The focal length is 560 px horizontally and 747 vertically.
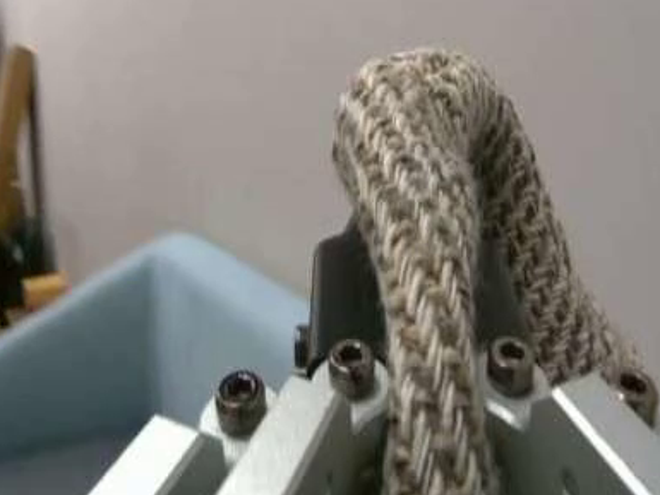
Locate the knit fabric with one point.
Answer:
[441,264]

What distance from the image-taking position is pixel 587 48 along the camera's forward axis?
51.7cm

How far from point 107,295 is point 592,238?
1102 mm

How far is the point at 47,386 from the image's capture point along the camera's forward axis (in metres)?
1.251

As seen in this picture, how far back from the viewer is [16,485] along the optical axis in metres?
1.113

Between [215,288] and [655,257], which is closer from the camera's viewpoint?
[655,257]

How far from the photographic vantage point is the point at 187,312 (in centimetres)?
123.1

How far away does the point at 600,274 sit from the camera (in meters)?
0.521

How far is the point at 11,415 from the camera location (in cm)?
121.5

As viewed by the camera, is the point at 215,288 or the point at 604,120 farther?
the point at 215,288

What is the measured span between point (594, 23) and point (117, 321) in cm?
114.7

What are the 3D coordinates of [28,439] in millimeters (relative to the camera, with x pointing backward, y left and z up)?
(-1237, 666, -317)

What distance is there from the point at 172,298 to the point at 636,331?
103.2 cm

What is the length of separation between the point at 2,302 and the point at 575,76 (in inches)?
122.05

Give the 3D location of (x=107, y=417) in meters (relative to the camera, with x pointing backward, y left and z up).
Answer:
(-1.328, 0.528, -0.301)

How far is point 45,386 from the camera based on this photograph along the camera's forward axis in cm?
124.9

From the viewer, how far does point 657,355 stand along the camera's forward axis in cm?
48.3
